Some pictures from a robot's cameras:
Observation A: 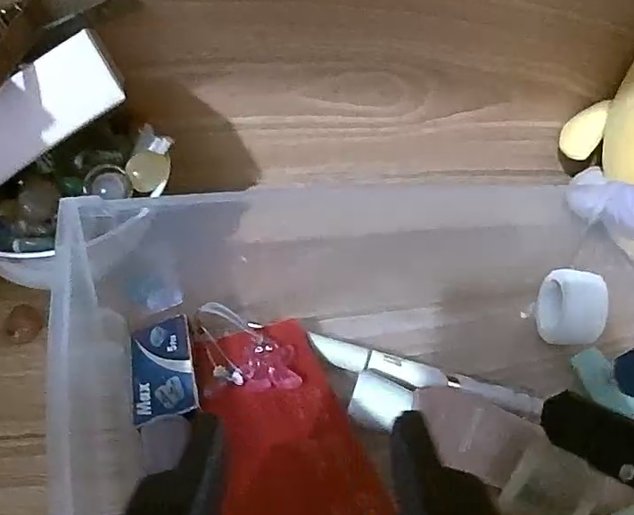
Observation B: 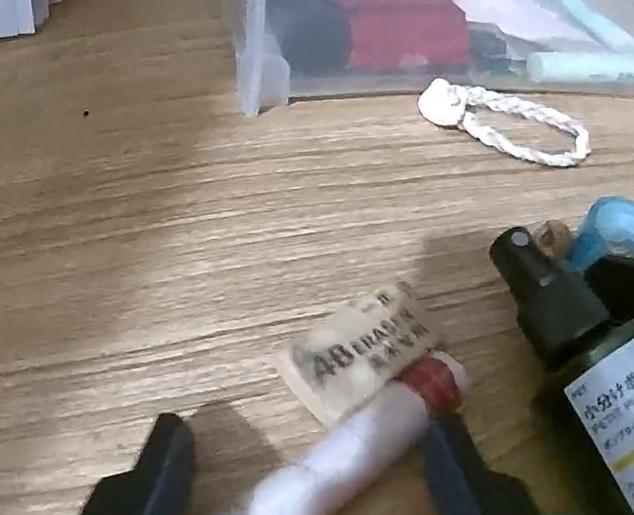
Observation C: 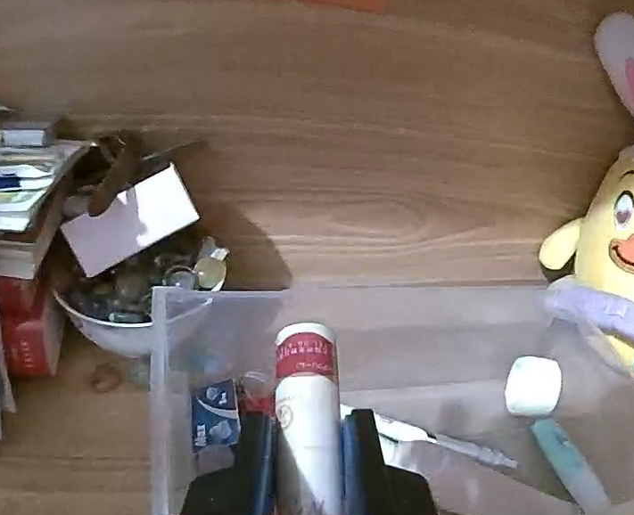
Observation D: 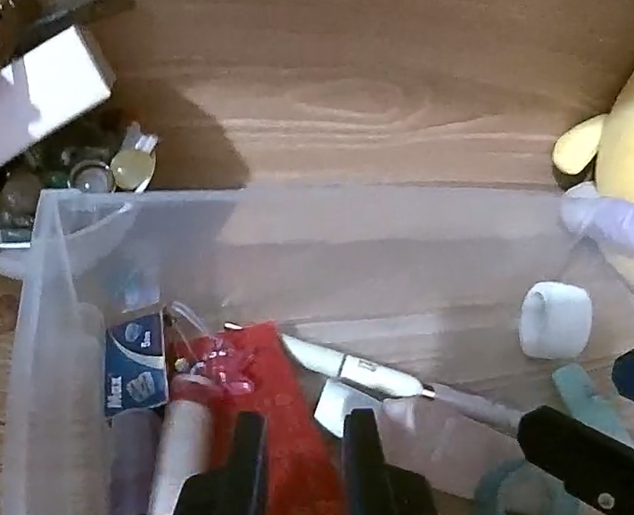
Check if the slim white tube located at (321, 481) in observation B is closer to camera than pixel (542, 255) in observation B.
yes
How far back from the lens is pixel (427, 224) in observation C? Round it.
Depth: 17 inches.
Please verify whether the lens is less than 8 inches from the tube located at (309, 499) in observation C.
yes
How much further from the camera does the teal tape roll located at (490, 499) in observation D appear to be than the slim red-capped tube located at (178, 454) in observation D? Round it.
About 1 inch.
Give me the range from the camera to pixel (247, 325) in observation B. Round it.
Close to 6 inches.
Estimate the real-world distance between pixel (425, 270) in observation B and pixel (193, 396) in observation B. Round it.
roughly 3 inches
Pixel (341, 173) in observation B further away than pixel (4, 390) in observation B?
yes
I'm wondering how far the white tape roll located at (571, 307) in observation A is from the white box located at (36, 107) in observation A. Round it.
About 10 inches apart.
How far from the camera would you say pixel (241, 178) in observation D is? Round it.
Pixel (241, 178) in observation D sits about 13 inches away.
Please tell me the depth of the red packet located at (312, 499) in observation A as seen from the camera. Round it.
The red packet located at (312, 499) in observation A sits about 7 inches away.
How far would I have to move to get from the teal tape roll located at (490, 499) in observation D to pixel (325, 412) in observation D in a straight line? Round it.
roughly 3 inches
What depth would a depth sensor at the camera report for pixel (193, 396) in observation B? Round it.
It's 5 inches away.
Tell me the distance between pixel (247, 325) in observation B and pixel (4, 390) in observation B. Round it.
That's roughly 3 inches.
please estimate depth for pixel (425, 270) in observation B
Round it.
7 inches from the camera.
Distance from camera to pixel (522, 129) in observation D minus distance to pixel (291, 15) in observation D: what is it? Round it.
By about 4 inches.
